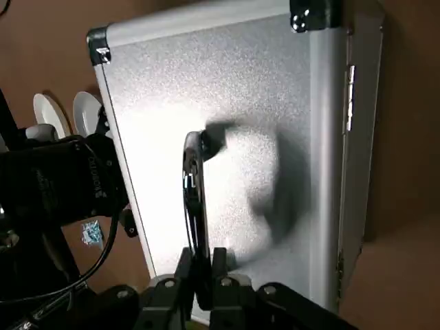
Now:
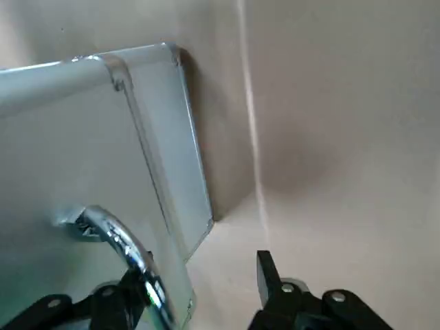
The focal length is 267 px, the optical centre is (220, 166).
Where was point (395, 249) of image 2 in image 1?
out of view
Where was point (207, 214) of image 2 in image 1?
[361, 230]
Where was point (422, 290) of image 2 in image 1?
out of view
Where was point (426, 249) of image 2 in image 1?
out of view
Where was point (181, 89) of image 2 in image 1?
[376, 63]
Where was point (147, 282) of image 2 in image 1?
on the gripper
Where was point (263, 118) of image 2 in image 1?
out of view
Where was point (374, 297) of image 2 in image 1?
out of view
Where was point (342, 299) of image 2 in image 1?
on the gripper
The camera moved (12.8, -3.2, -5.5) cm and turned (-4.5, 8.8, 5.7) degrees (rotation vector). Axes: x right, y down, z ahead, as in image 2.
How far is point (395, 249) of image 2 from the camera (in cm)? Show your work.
Match in image 1: out of view, so can't triangulate
Depth ≈ 27.5 cm
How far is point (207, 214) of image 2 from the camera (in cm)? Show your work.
Match in image 1: (361, 230)
Lens distortion: small
Without the rotation = (361, 230) rotated by (4.5, -8.8, -5.7) degrees = (315, 194)
Shift in x = 315 − 207 = 108 px
Pixels from centre = 315 − 220 = 95 px
Depth = (focal length × move right − pixels from centre × move ahead) ÷ shift = (267 × 12.8 − 95 × (-5.5)) ÷ 108 = (3417.6 − (-522.5)) ÷ 108 = 3940.1 ÷ 108 = 36.5 cm
